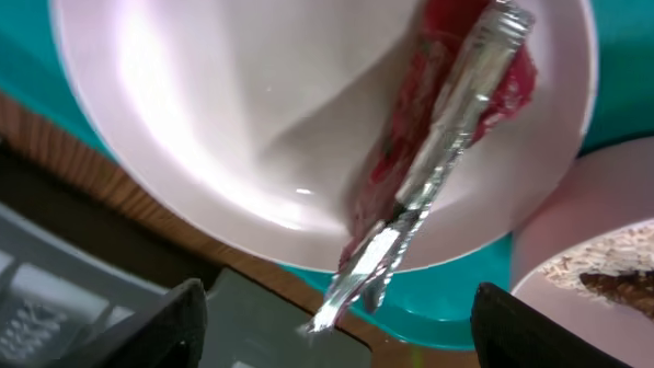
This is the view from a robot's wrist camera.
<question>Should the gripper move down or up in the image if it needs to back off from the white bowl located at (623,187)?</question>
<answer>Down</answer>
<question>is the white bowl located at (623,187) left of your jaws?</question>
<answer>No</answer>
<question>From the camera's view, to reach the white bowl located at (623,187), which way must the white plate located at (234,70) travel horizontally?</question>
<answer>Right</answer>
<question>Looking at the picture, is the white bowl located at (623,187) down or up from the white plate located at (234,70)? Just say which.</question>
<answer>Down</answer>
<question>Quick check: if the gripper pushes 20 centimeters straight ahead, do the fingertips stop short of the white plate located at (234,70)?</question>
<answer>No</answer>
